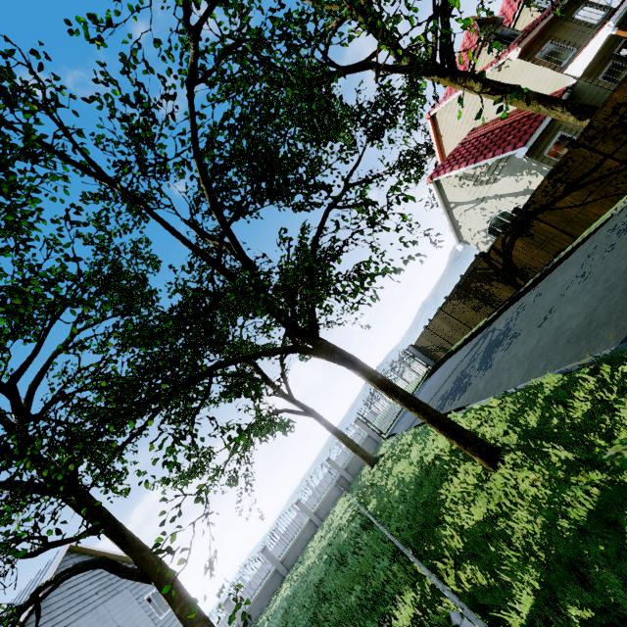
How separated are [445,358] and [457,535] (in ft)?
59.1

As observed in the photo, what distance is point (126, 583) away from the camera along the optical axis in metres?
15.9

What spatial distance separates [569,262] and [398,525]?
987 cm

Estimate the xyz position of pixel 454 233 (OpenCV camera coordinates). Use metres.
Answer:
(8.46, -4.80, 18.86)

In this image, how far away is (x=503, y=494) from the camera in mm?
4984

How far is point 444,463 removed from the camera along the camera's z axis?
8.32m

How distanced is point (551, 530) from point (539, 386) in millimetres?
3492

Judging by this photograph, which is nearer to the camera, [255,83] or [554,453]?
[554,453]

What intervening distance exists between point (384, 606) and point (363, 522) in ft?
16.9

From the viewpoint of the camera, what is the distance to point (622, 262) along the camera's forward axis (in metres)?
6.90

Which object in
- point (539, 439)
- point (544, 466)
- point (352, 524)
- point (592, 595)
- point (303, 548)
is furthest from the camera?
point (303, 548)

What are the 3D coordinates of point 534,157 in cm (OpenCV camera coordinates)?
(955, -675, 1355)

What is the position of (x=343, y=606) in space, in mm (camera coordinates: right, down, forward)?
(697, 6840, 7309)

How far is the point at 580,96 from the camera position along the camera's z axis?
48.8ft

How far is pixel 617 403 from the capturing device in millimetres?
4176

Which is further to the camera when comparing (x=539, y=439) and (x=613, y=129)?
(x=613, y=129)

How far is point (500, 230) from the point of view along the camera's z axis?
669 inches

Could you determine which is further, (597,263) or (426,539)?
(597,263)

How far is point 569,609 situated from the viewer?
9.39 ft

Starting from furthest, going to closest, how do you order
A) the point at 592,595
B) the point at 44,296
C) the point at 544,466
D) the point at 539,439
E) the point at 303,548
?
the point at 303,548 > the point at 44,296 > the point at 539,439 > the point at 544,466 > the point at 592,595

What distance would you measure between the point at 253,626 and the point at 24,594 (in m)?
12.0

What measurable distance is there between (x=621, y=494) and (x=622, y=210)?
9.67 metres

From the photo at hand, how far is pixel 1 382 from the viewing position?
4277mm
